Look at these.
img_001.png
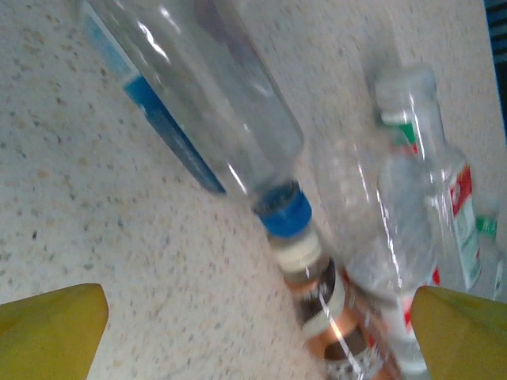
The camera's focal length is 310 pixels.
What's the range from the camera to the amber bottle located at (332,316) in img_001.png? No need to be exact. It's roughly 202 mm from the lens.
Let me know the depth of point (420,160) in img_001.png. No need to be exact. It's roughly 234 mm from the lens.
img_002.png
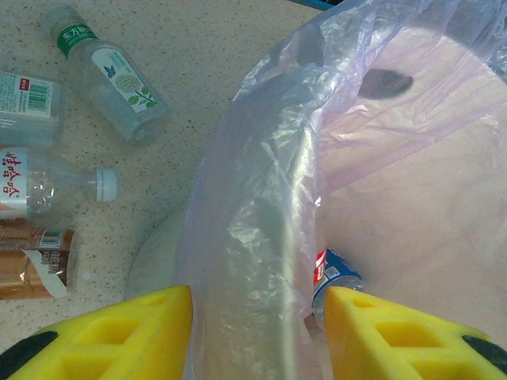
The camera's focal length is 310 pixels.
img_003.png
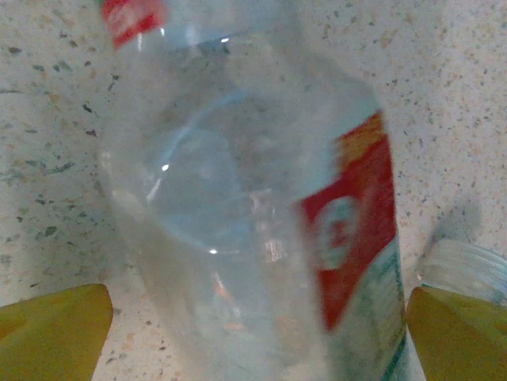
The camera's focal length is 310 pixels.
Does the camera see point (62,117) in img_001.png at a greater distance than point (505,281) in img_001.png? no
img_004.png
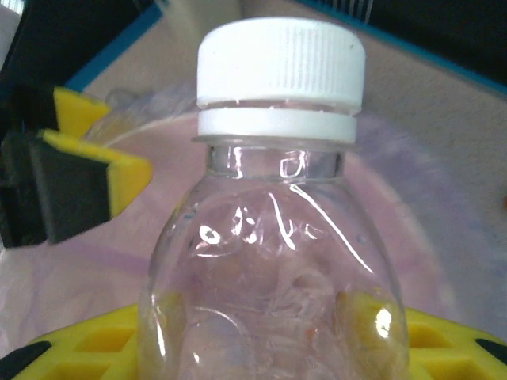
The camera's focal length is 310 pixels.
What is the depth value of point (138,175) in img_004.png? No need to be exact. Around 188 mm.
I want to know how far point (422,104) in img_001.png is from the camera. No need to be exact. Approximately 220 mm.
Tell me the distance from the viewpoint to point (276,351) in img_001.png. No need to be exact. The camera is 234 mm from point (276,351) in img_001.png.
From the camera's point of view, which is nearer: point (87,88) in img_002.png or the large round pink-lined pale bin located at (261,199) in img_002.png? The large round pink-lined pale bin located at (261,199) in img_002.png is nearer the lens.
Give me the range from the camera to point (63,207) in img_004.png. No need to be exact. The depth is 163 mm.
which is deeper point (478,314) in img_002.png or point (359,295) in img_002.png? Point (478,314) in img_002.png is the more distant one.
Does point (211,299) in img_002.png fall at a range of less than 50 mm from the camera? no
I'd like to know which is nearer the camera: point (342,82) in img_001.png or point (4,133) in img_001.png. That's point (4,133) in img_001.png.
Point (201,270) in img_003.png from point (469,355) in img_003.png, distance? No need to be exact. It comes to 81 mm.
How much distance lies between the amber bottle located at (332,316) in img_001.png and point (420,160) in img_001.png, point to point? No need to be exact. My estimate is 134 mm.
